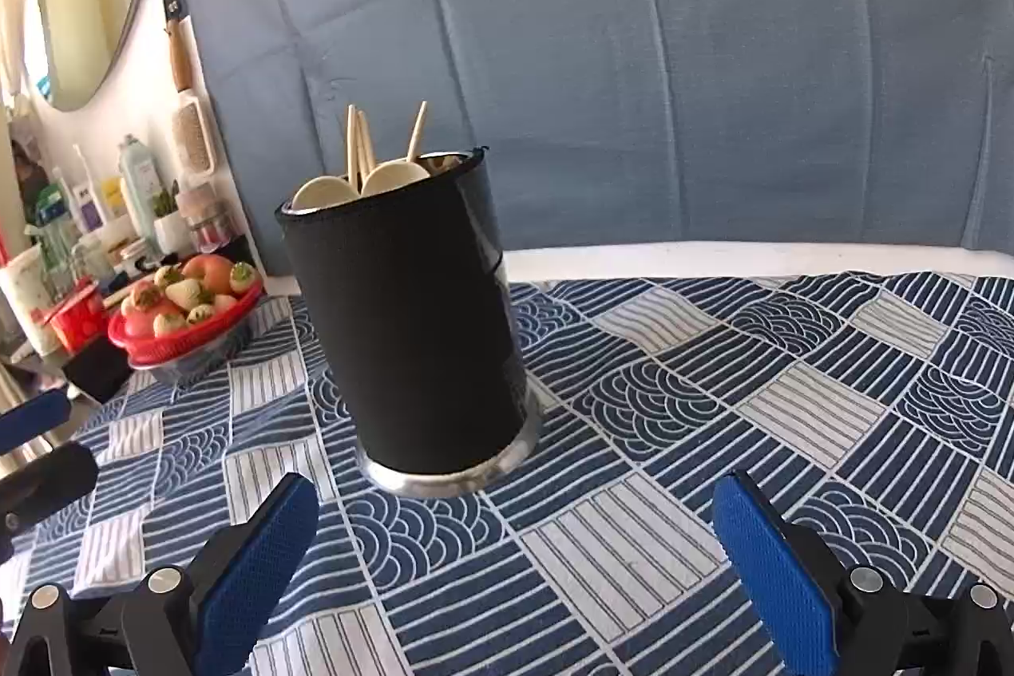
In this image, is the utensil holder at pixel x=401, y=278 narrower than 6.5 centimeters? Yes or no?
No.
